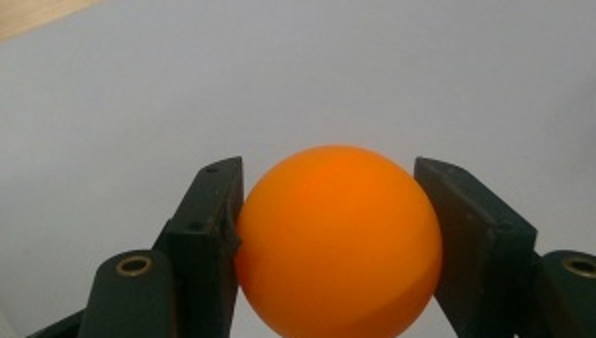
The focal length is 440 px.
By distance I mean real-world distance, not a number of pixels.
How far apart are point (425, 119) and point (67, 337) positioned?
278mm

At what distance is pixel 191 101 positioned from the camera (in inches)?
11.42

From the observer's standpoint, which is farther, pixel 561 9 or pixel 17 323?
pixel 561 9

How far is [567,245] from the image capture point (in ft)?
0.872

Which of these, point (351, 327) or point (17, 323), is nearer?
point (351, 327)

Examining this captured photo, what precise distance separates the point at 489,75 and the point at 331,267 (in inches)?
12.24

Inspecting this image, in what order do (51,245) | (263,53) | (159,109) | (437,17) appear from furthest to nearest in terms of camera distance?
1. (437,17)
2. (263,53)
3. (159,109)
4. (51,245)

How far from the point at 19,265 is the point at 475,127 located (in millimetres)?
295

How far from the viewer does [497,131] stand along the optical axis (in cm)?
31.0

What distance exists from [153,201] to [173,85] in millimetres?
91

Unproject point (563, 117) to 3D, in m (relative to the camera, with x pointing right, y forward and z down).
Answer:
(0.195, 0.327, -0.038)

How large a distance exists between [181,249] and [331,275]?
27 mm

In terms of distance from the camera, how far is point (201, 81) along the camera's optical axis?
0.301 metres

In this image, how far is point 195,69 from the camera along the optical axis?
30.6 cm

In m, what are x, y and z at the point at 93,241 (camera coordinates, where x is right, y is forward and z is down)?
(-0.111, 0.230, 0.039)

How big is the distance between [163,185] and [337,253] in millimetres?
195

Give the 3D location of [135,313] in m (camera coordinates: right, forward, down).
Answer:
(-0.023, 0.059, 0.020)

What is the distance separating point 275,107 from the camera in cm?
29.6

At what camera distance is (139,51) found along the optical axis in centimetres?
31.0

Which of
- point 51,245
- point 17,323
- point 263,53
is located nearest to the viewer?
point 17,323

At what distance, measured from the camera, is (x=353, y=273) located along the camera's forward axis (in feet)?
0.257

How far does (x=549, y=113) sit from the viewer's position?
1.072 ft

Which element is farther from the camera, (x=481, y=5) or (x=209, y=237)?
(x=481, y=5)
